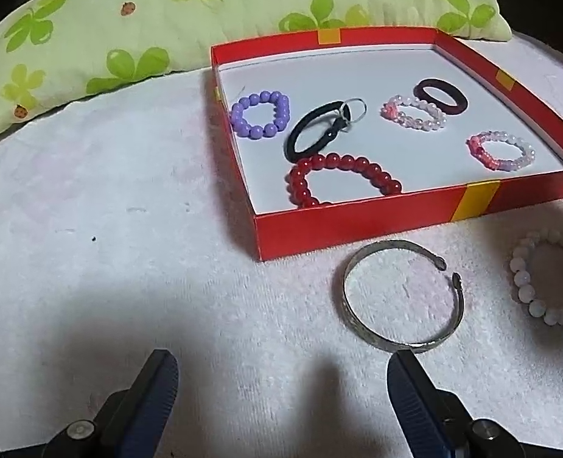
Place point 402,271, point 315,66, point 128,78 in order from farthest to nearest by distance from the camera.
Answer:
point 128,78 > point 315,66 > point 402,271

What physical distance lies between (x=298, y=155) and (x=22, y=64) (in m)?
0.36

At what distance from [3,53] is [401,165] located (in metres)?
0.47

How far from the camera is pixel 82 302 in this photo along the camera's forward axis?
0.19 m

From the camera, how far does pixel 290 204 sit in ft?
0.71

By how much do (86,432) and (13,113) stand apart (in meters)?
0.44

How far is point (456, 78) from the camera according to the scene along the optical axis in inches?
13.08

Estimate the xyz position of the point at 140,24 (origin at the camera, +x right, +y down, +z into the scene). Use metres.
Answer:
(-0.156, -0.233, 0.354)

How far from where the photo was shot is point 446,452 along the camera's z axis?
0.07 m

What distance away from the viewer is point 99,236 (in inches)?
8.78

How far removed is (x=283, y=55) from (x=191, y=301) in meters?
0.29

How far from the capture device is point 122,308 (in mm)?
184

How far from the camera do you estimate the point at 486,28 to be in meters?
0.43

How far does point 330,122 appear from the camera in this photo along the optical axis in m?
0.27

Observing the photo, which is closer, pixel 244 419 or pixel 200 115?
pixel 244 419

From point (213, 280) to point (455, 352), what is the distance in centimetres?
12.7

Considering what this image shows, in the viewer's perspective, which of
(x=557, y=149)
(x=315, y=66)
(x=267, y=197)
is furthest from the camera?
(x=315, y=66)

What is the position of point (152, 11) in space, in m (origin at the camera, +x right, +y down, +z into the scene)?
(-0.144, -0.250, 0.355)

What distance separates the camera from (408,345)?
6.10 inches

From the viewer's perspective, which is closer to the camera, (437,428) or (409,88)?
(437,428)

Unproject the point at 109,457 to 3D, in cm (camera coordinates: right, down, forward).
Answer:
(-3.8, 4.9, 6.4)

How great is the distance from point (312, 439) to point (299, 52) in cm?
36.4

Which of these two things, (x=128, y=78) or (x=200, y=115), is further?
(x=128, y=78)
